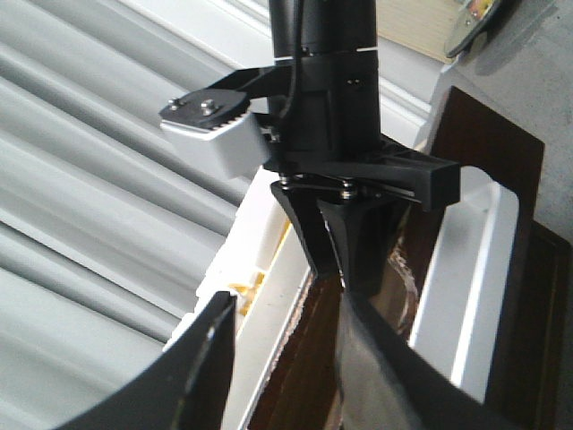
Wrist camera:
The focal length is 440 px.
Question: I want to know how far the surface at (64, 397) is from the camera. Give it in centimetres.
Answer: The depth is 68.8 cm.

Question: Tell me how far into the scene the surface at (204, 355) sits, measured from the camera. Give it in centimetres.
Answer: Roughly 8.0 cm.

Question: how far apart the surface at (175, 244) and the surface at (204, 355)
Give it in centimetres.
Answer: Close to 79.6 cm.

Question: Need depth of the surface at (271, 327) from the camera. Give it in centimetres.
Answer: Roughly 29.6 cm.

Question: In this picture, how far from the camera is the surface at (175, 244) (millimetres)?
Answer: 849 mm from the camera.

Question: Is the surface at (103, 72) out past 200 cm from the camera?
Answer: Nope

